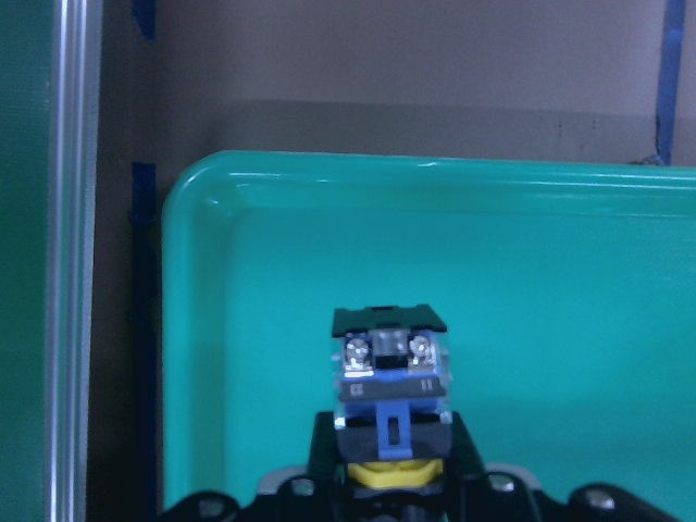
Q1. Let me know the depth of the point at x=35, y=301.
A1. Approx. 15.6 centimetres

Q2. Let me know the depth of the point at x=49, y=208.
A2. Approx. 15.3 centimetres

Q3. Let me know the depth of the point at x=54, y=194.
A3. Approx. 15.4 centimetres

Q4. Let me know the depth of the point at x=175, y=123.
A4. Approx. 21.9 centimetres

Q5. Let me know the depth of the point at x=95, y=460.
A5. Approx. 23.4 centimetres

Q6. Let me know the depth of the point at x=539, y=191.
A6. Approx. 21.5 centimetres

